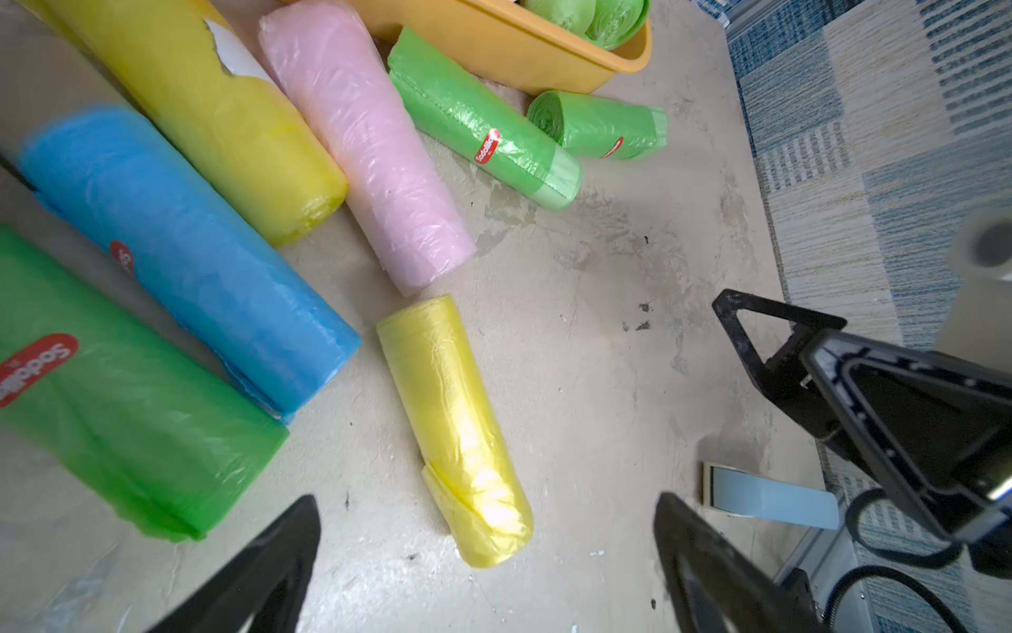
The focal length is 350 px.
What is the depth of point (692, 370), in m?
0.366
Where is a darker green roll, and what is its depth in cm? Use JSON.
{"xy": [109, 405], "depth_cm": 11.1}
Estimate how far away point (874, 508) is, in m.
0.516
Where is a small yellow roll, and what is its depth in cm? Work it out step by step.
Location: (454, 416)
Endpoints: (408, 307), (502, 562)
Apparent size = sqrt((502 - 408)^2 + (562 - 307)^2) = 272 px
Physical size: about 12.8 cm
Depth = focal length * physical size / apparent size = 350 * 12.8 / 272 = 16.5 cm
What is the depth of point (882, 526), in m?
0.511
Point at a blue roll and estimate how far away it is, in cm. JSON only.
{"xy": [181, 247], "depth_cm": 12.7}
